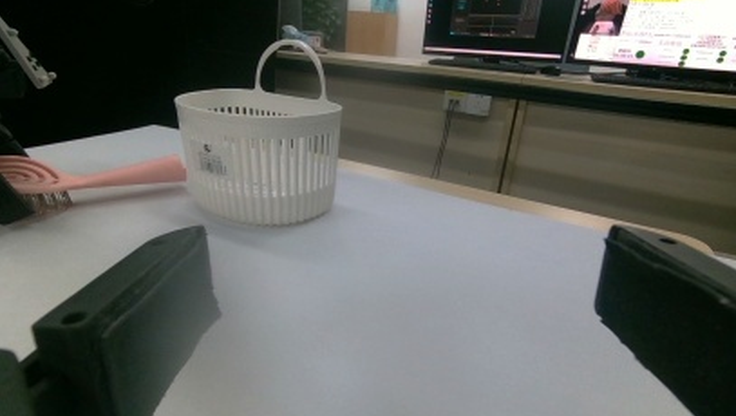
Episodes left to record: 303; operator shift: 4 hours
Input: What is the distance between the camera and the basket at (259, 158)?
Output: It's 32.2cm away.
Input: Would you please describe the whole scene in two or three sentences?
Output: A basket with a looped handle stands on a table, with a hairbrush lying to its left and two gripper jaws in the foreground. Behind the table is a long counter holding two computer monitors that are switched on. A socket with cables is fixed to the panel below the counter.
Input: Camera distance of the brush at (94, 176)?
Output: It's 37.0cm away.
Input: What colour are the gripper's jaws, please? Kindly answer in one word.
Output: Black
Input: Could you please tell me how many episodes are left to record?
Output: 303 episodes
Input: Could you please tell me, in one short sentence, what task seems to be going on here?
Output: A gripper appears to be getting ready to handle items on a table, perhaps to put a brush in a basket.
